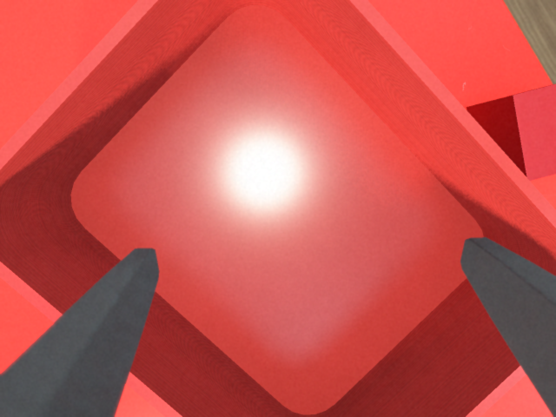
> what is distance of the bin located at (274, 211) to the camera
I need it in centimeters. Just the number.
21.8
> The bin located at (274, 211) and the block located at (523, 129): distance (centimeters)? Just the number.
12.8
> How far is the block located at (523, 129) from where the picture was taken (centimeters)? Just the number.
18.1
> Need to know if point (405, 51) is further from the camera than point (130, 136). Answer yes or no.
no
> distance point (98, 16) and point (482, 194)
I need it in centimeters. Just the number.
21.3
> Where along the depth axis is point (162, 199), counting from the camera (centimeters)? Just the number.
21.5
